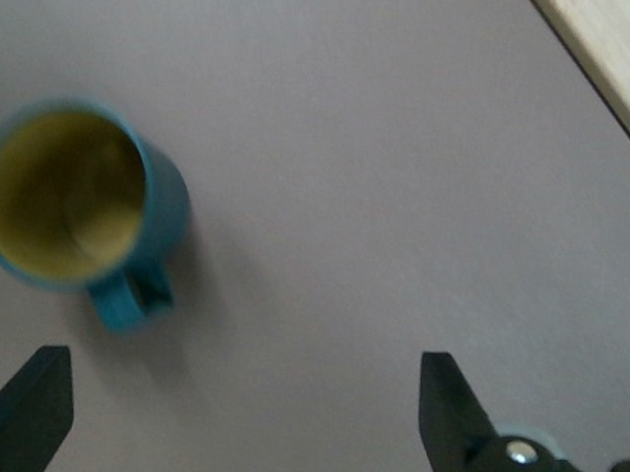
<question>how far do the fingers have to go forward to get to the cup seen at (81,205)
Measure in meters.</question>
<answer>Something like 0.192m.</answer>
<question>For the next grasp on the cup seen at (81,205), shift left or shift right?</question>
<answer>I'd say left.</answer>
